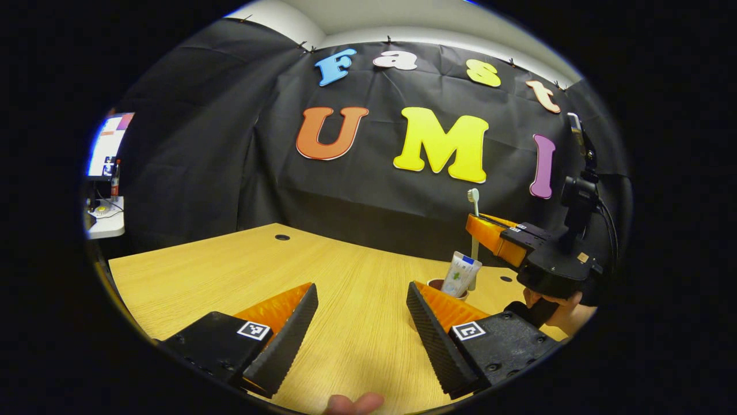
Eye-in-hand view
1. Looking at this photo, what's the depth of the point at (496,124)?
Its depth is about 52.9 cm.
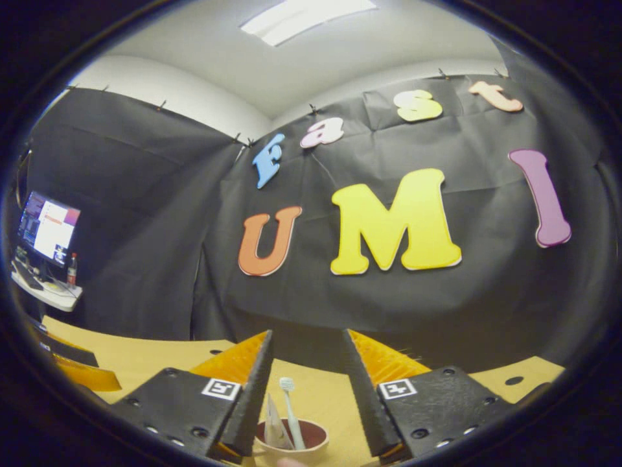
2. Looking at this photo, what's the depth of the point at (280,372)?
Its depth is about 48.3 cm.
